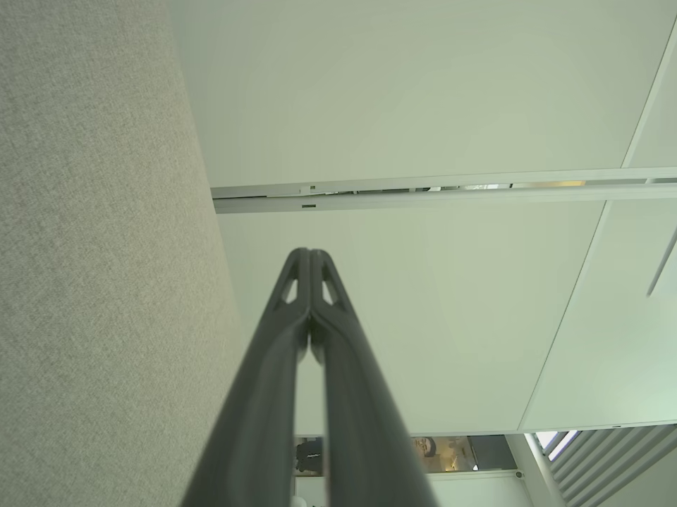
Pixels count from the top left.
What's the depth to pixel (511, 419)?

50.0 inches

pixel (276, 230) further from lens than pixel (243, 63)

yes

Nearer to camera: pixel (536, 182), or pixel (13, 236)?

pixel (13, 236)

